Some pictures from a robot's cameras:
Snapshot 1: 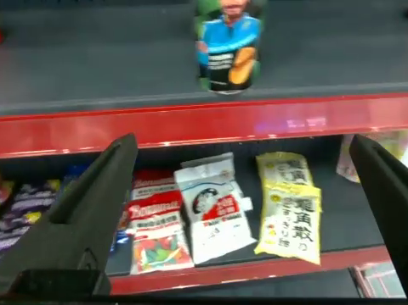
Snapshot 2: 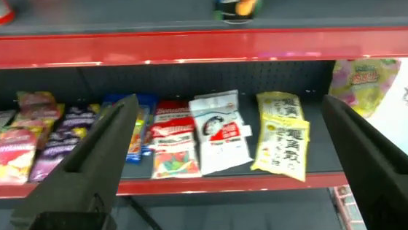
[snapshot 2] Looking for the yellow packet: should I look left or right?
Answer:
Right.
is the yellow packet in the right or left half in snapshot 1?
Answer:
Right.
